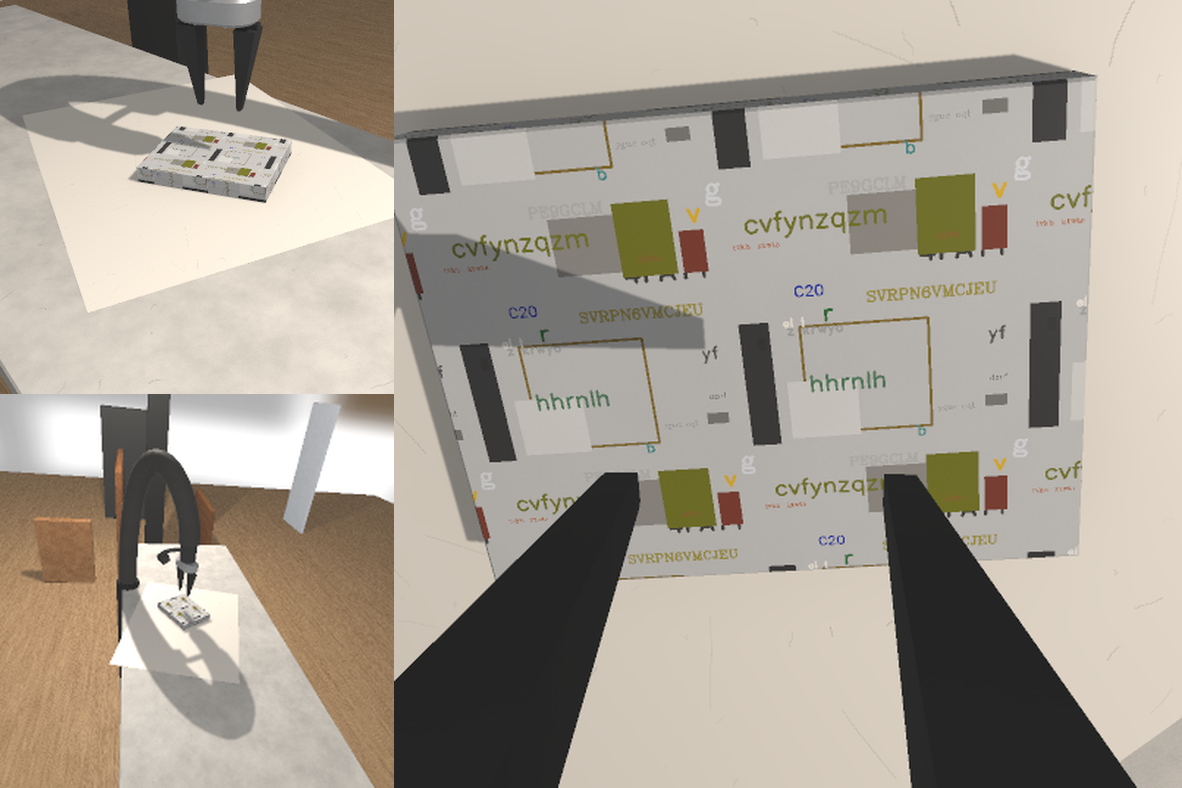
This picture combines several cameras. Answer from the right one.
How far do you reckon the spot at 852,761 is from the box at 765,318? Somewhere around 16.5 centimeters.
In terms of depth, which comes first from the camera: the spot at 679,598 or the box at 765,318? The box at 765,318 is in front.
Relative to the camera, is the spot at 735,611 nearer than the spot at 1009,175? No.
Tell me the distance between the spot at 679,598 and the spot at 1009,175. About 15.8 centimeters apart.
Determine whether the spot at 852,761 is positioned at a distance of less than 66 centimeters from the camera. Yes.
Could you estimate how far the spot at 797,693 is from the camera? The depth is 28.1 centimeters.
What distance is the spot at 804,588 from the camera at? The spot at 804,588 sits about 26.4 centimeters away.
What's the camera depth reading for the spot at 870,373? The spot at 870,373 sits about 21.2 centimeters away.
